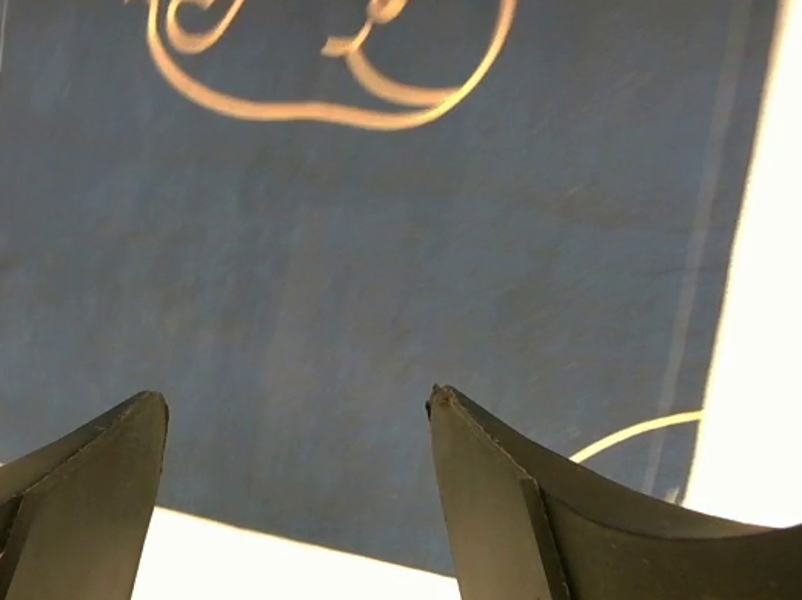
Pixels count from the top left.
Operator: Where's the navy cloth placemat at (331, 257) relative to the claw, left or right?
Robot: Right.
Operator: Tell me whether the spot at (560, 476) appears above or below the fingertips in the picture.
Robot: Below.
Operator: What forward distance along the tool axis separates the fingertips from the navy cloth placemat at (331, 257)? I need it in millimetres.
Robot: 169 millimetres.
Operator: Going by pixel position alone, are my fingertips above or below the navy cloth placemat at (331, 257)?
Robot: Below.
